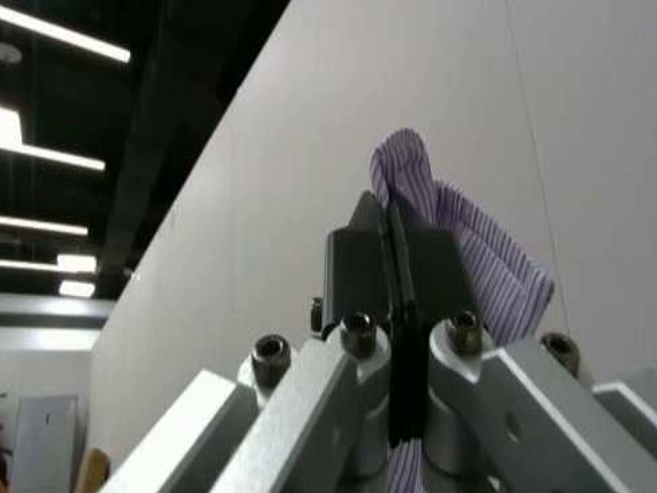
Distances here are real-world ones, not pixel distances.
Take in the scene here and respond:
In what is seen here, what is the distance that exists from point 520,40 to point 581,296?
0.305 meters

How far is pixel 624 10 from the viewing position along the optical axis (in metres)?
0.530

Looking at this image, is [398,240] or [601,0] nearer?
[398,240]

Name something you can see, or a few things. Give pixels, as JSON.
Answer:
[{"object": "shirt", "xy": [459, 236]}]

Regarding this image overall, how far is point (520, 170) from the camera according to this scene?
0.635m

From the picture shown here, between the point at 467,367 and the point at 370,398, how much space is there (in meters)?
0.020

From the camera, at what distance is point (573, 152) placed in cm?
57.1

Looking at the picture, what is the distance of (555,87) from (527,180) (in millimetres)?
104

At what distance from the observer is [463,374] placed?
87mm

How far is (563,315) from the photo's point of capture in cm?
56.4

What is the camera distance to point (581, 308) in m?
0.547

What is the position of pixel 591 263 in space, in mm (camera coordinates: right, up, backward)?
(334, -16, -540)

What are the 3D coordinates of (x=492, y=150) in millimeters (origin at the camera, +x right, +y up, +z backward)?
(261, 114, -679)

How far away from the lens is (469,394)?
3.39 inches

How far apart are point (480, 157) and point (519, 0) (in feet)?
0.626

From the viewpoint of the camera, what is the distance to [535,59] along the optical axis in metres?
0.628
